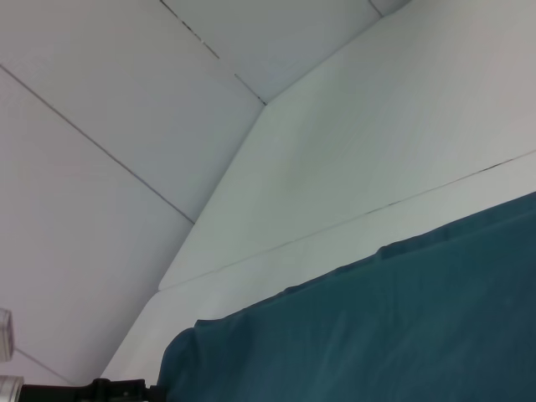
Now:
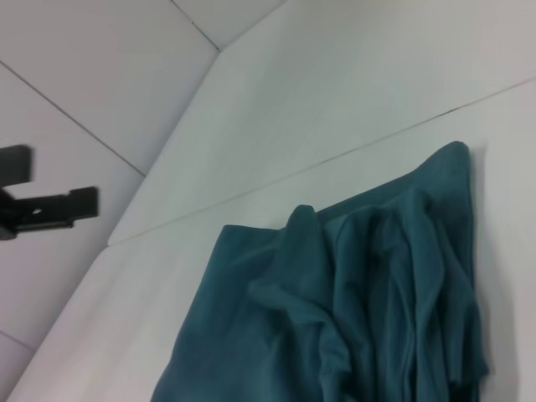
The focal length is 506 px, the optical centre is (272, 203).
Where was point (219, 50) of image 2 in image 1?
[265, 103]
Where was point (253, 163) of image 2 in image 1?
[299, 214]
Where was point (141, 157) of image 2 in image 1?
[191, 205]
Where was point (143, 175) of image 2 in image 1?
[192, 222]
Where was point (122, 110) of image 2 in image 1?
[174, 162]
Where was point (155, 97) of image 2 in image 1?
[204, 149]
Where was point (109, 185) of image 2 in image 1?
[160, 233]
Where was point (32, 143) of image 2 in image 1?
[92, 194]
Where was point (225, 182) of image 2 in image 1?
[272, 231]
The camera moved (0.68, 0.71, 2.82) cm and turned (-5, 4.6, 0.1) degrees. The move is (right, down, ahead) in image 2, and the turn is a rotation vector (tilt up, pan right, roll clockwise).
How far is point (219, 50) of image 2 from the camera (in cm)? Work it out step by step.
Match in image 1: (265, 103)
Lens distortion: small
With the camera's turn undone = (265, 103) rotated by (5, -4.6, -0.1) degrees = (223, 56)
Disparity in y = 56 - 50 = 6 px, too small to triangulate
Estimated depth: about 125.5 cm
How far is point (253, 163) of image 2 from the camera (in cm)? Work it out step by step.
Match in image 1: (299, 214)
Lens distortion: small
With the camera's turn undone = (299, 214) rotated by (5, -4.6, -0.1) degrees = (258, 170)
Disparity in y = 170 - 163 = 7 px, too small to triangulate
Estimated depth: about 68.3 cm
